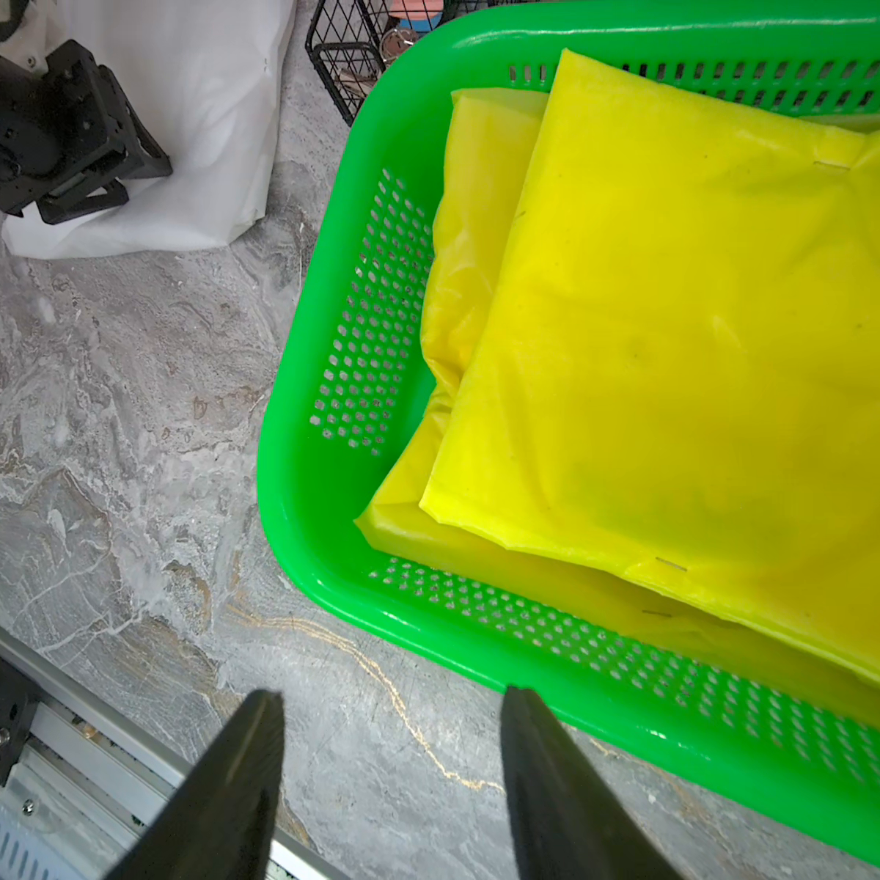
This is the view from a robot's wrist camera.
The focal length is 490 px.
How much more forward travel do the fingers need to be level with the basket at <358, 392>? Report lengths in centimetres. 18.0
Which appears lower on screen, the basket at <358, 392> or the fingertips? the fingertips
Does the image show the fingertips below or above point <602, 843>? above
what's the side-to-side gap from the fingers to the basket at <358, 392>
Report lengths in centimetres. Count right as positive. -2.6
